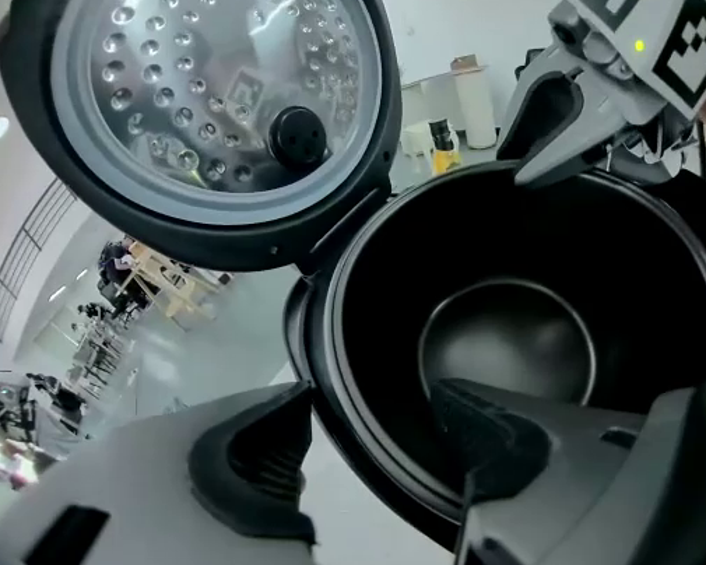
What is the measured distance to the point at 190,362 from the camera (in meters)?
1.499

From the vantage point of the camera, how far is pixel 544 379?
119 mm

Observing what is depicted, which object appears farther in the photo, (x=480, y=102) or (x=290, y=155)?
(x=480, y=102)

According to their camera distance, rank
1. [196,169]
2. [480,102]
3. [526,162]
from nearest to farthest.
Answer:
[196,169]
[526,162]
[480,102]

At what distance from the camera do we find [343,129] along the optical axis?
0.150 meters

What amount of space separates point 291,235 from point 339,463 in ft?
0.900

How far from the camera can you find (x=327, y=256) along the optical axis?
0.545 feet

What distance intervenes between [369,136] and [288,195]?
0.093 meters

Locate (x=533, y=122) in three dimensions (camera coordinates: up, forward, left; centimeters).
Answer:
(13.9, 11.5, -15.2)

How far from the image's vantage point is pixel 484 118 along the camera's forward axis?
140.4 centimetres

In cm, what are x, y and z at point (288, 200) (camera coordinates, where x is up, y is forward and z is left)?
(5.8, 14.0, 4.6)

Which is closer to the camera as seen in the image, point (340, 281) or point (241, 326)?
point (340, 281)

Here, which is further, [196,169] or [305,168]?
[305,168]

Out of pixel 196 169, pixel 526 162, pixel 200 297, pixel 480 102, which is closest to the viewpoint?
pixel 196 169

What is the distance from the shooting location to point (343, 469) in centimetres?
21.3

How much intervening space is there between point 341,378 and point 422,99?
260.5 cm

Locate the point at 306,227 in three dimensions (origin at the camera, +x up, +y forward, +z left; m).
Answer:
(0.040, 0.149, 0.034)

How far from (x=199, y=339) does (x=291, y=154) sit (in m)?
2.095

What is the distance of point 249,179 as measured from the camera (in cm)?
12.1

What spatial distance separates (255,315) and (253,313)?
29 mm

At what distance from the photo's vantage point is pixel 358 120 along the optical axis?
0.508 feet

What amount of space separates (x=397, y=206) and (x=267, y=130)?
10.1 cm

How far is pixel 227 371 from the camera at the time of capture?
4.159 ft
